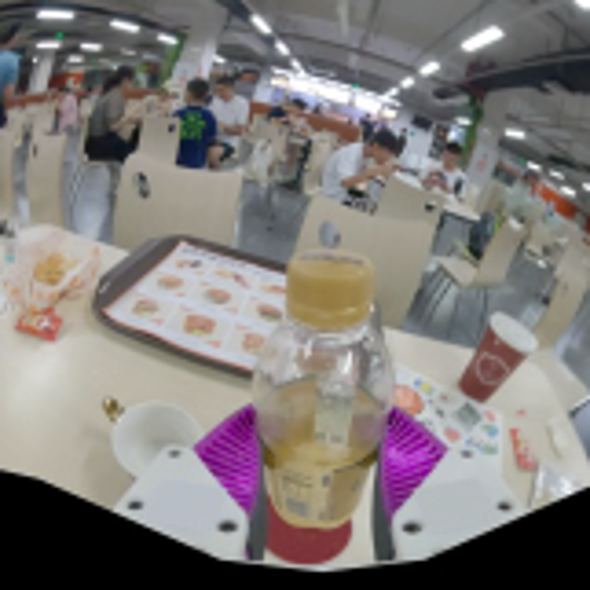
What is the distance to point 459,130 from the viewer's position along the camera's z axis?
5735 millimetres

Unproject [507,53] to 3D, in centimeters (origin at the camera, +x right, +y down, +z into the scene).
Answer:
(331.5, -389.2, 306.6)

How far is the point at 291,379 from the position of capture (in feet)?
0.311

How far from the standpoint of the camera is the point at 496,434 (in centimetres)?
37.2

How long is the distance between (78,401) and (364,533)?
32.3 centimetres

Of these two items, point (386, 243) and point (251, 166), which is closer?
point (386, 243)

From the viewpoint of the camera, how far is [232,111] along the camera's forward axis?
2.656m

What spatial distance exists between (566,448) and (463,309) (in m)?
2.599

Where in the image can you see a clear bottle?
(324, 386)

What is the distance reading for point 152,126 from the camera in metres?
1.812

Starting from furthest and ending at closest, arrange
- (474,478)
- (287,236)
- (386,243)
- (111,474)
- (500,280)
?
(287,236) → (500,280) → (386,243) → (111,474) → (474,478)

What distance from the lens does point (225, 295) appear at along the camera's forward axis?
20.21 inches

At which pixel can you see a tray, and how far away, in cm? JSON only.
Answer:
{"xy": [199, 302], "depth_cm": 48.3}

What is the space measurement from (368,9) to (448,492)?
5.952m

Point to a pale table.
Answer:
(23, 404)

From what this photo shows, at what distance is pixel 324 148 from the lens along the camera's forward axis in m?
3.251

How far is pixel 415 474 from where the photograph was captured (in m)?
0.083

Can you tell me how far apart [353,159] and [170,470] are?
240.5cm

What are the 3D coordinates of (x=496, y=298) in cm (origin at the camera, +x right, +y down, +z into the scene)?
(221.1, 6.2, 303.6)

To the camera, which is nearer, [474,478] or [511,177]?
[474,478]
